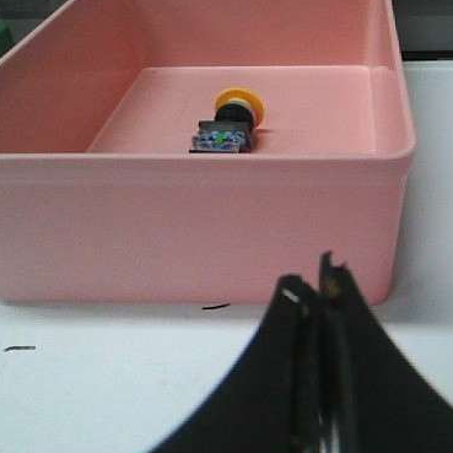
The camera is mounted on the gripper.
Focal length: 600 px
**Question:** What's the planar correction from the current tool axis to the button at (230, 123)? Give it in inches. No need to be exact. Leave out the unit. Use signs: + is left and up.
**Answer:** [2, -2]

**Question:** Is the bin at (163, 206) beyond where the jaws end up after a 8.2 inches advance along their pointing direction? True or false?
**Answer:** false

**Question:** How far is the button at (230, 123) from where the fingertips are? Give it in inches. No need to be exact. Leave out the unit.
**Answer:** 12

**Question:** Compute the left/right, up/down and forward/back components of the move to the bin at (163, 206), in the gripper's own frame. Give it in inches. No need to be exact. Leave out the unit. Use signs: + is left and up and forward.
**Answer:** [3, -2, 6]

